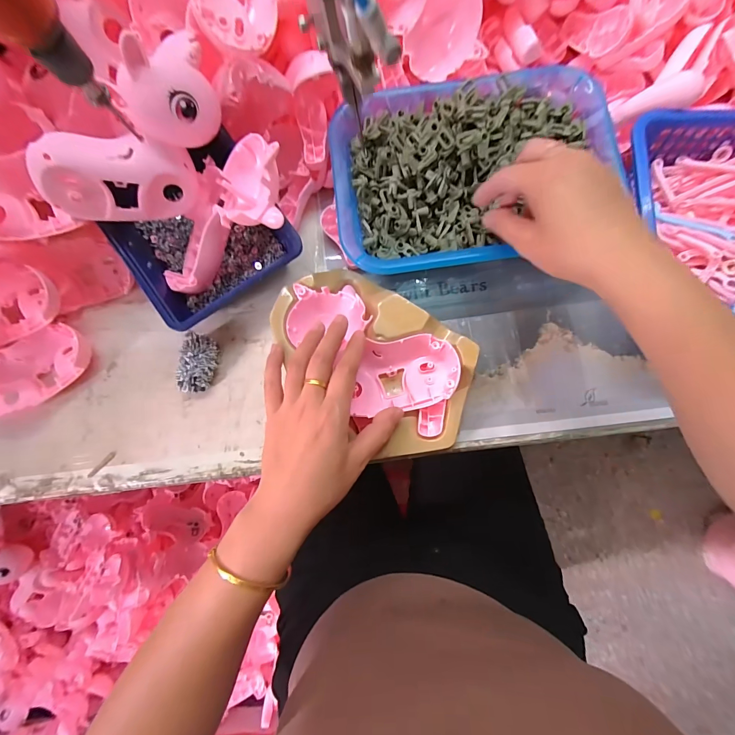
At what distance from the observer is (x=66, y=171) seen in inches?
10.03

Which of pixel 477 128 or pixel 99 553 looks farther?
pixel 99 553

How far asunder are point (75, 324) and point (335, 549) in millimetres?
390

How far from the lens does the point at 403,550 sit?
1.363ft

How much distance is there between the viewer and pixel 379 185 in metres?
0.33

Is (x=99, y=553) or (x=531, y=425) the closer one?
(x=531, y=425)

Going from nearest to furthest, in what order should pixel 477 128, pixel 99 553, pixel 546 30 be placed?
pixel 477 128 → pixel 546 30 → pixel 99 553

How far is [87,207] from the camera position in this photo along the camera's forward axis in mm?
275

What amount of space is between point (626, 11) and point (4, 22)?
0.44 m

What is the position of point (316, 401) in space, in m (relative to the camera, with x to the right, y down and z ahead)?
(-0.039, 0.026, 0.262)

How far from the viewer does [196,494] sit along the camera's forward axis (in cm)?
70.9

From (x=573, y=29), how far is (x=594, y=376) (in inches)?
13.16

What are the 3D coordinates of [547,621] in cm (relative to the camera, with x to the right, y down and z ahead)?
(20.0, 28.3, 38.4)

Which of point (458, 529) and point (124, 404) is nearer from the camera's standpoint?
point (124, 404)

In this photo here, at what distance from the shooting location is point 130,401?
0.36 metres

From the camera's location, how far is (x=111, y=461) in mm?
347

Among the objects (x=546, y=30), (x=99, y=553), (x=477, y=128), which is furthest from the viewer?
(x=99, y=553)

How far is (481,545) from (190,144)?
0.51 meters

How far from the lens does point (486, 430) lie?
0.33 m

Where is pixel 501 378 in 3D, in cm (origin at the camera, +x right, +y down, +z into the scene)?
(13.3, 1.1, 34.1)

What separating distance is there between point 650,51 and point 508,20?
13.0 cm

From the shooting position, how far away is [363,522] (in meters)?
0.43

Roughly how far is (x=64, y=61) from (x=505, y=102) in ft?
1.03
